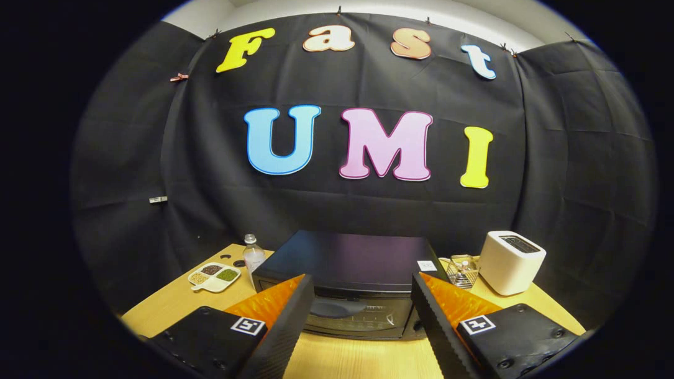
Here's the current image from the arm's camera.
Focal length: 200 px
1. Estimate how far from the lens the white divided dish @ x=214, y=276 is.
47.1 cm.
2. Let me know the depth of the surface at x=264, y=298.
Looks like 10.2 cm.
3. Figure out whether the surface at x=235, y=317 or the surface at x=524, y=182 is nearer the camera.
The surface at x=235, y=317 sits closer.
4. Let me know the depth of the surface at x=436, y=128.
Around 72.7 cm.
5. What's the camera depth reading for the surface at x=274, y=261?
The depth is 32.2 cm.
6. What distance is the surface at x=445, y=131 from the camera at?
72.5 cm or so.
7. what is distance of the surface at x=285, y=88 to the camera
Approximately 74.1 cm.
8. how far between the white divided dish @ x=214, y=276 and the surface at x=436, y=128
Around 99.8 cm.
